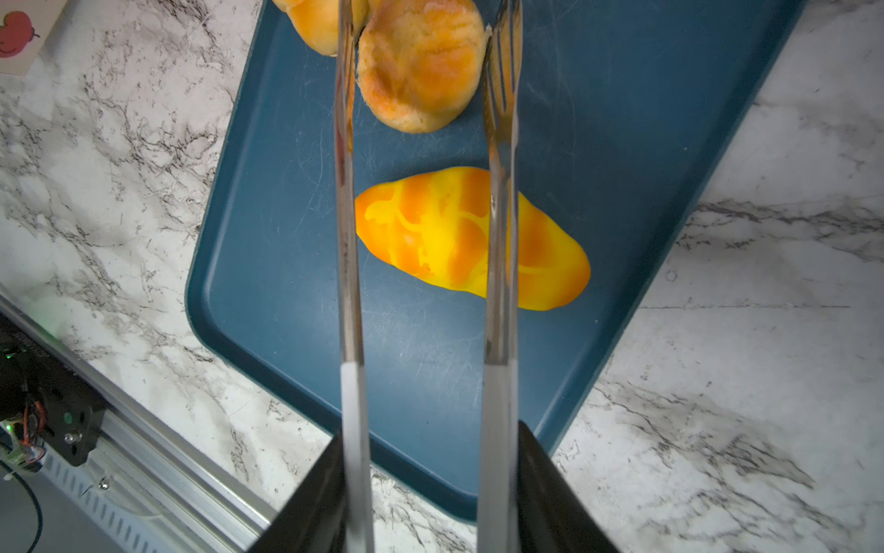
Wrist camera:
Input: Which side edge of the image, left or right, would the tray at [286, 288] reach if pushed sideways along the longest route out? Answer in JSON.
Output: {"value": "right"}
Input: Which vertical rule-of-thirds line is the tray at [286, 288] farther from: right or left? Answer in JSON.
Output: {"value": "right"}
